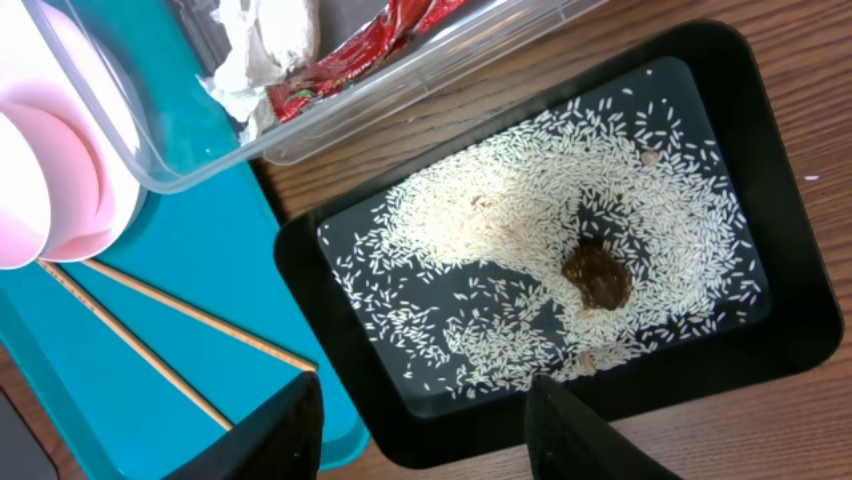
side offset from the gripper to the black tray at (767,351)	Right 7.9 in.
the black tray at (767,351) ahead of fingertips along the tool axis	5.1 in.
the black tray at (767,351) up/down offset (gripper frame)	Down 3.7 in.
